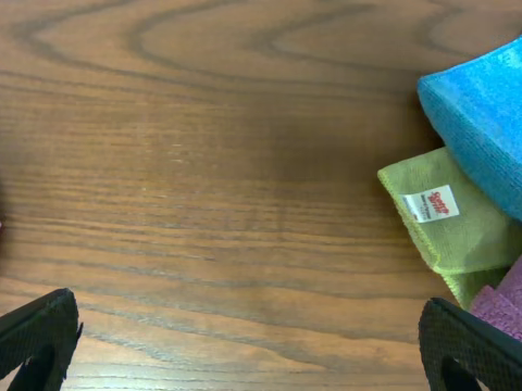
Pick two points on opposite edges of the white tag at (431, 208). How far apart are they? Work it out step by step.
Physical span ≈ 2.0 cm
Edge pixels: (427, 190), (434, 220)
Apparent span = √((434 - 427)² + (220 - 190)²) = 31 px
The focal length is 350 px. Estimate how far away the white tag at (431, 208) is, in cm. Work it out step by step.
Distance from the camera = focal length × physical span / apparent span = 350 × 2.0 / 31 = 22.6 cm
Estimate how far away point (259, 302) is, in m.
0.240
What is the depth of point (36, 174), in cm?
26.2
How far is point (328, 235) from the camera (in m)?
0.251
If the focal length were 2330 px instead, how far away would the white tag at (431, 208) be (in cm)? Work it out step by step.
Distance from the camera = focal length × physical span / apparent span = 2330 × 2.0 / 31 = 150.3 cm
